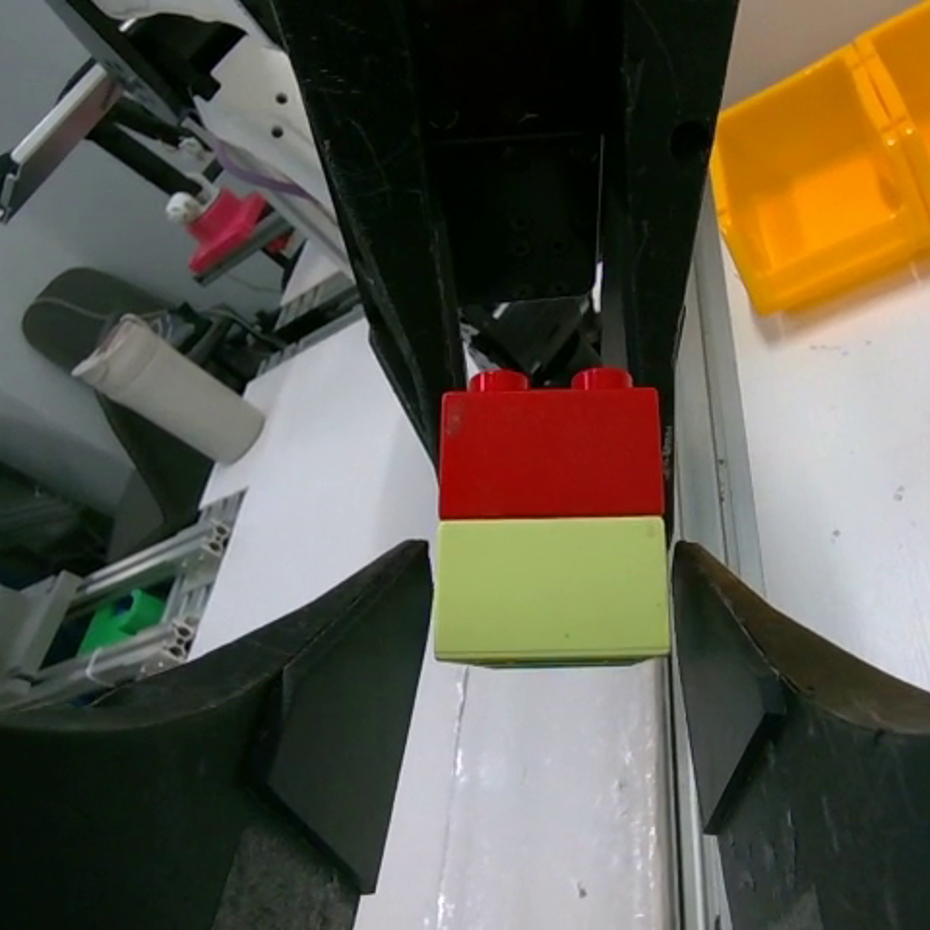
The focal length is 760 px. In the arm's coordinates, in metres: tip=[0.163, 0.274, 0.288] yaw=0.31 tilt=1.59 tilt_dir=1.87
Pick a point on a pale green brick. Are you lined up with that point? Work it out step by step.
Pale green brick: pixel (553, 588)
Spot straight below the gripper: (890, 862)
Error right in the image ≈ 0.021 m, after correcting for the viewing angle (in raw pixels, the point is left of the landing spot)
Error up in the image ≈ -0.029 m, after correcting for the viewing angle (in raw pixels, the point is above the landing spot)
Image right, in the arm's axes = (cos(yaw), sin(yaw)) = (cos(0.31), sin(0.31)) = (0.952, 0.305)
Image up, in the arm's axes = (-sin(yaw), cos(yaw)) = (-0.305, 0.952)
Move = error right × image right + error up × image up = 0.021 × (0.952, 0.305) + (-0.029) × (-0.305, 0.952) = (0.029, -0.021) m
New position = tip + move = (0.163, 0.274) + (0.029, -0.021) = (0.192, 0.253) m
Length of the move = √(0.029² + (-0.021)²) = 0.036 m
Lined up (within 0.02 m)? 0.036 ≥ 0.02, so no
